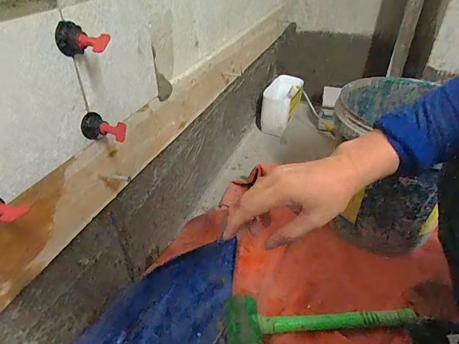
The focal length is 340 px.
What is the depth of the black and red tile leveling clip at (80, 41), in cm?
34.3
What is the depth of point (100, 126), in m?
0.386
